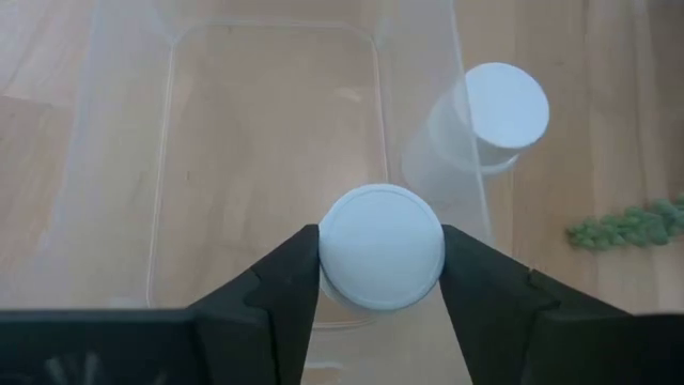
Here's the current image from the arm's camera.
Can you tell how far the white pill bottle is from the camera?
Options: 1.2 inches | 3.8 inches | 6.8 inches | 2.2 inches
3.8 inches

Tell me how wide the white pill bottle is.
Options: 0.9 inches | 1.4 inches
1.4 inches

